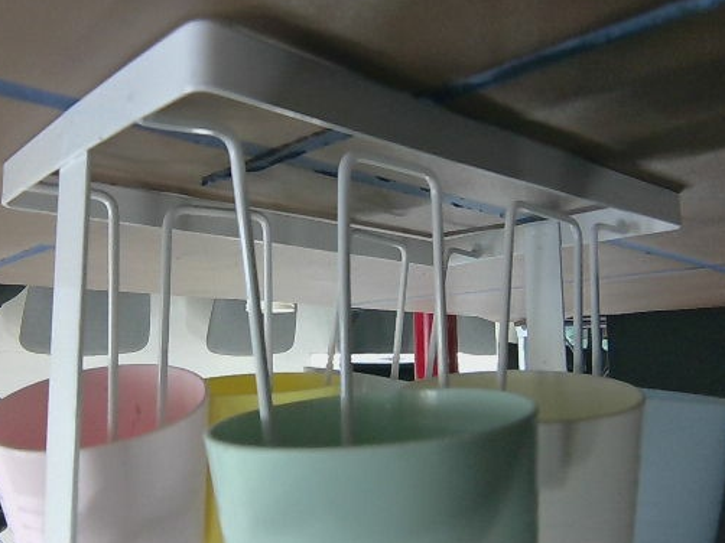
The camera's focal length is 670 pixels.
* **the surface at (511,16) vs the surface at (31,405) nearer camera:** The surface at (511,16)
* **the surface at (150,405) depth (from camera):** 27.0 cm
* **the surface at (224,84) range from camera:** 13.1 cm
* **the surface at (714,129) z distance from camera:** 20.5 cm
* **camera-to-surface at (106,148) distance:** 20.7 cm
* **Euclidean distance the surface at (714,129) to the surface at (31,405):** 24.8 cm
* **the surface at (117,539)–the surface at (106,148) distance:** 12.3 cm
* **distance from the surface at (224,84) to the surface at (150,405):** 17.6 cm
